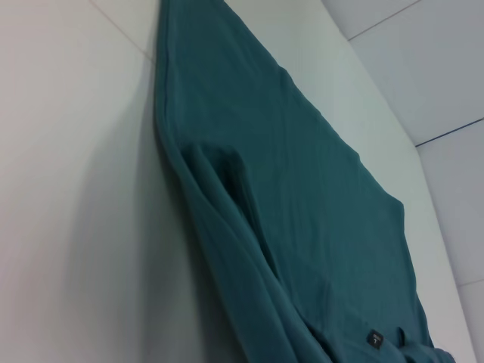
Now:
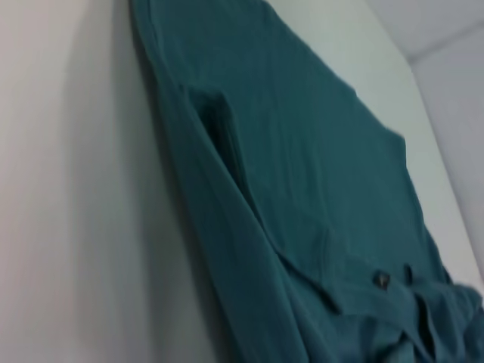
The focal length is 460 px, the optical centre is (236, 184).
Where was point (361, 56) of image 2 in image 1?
[371, 142]
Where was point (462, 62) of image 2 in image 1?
[468, 154]
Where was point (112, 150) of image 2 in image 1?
[142, 233]
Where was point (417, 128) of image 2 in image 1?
[422, 214]
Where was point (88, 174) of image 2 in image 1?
[120, 256]
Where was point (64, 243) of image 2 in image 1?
[92, 324]
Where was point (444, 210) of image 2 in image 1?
[445, 300]
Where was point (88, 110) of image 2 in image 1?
[125, 195]
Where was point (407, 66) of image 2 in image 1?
[414, 153]
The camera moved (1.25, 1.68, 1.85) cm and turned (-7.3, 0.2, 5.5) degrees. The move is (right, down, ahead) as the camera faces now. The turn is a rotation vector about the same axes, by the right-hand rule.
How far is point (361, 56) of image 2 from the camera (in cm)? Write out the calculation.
Match in image 1: (371, 142)
Lens distortion: small
With the camera's turn undone = (371, 142) rotated by (7.3, -0.2, -5.5) degrees = (365, 69)
Shift in y = 69 - 56 = 13 px
Pixels from centre = 69 - 184 = -115 px
Depth = (focal length * move down - pixels from centre * move ahead) / shift = (460 * 1.68 - (-115) * 1.85) / 13 = (772.8 - (-212.75)) / 13 = 985.55 / 13 = 75.8 cm
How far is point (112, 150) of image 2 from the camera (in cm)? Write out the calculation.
Match in image 1: (142, 233)
Lens distortion: small
With the camera's turn undone = (142, 233) rotated by (7.3, -0.2, -5.5) degrees = (143, 183)
Shift in y = 183 - 150 = 33 px
Pixels from centre = 183 - 184 = -1 px
Depth = (focal length * move down - pixels from centre * move ahead) / shift = (460 * 1.68 - (-1) * 1.85) / 33 = (772.8 - (-1.85)) / 33 = 774.65 / 33 = 23.5 cm
